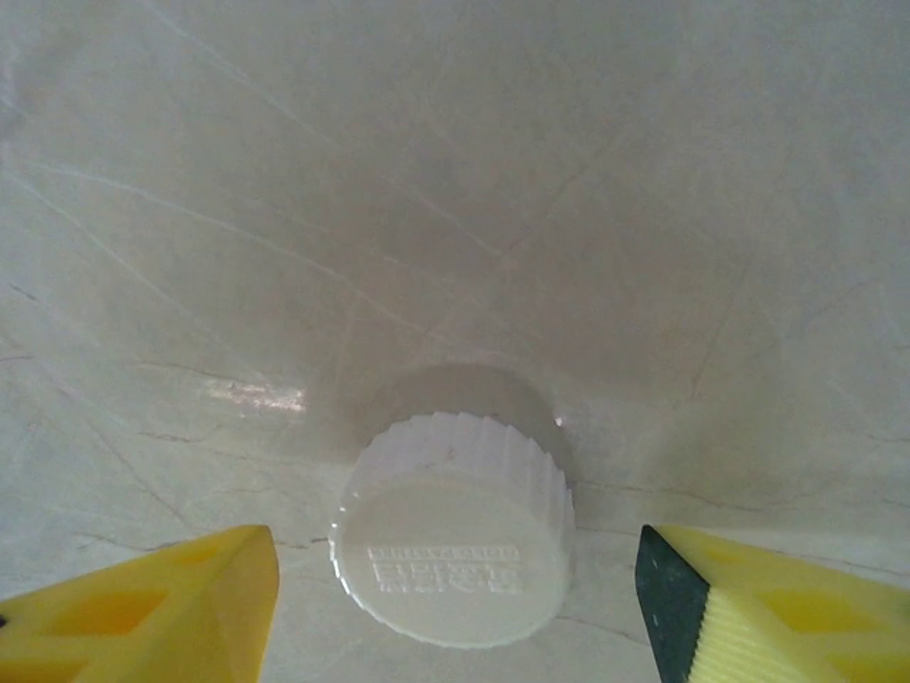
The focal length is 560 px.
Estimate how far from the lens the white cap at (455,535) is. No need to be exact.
9 centimeters.
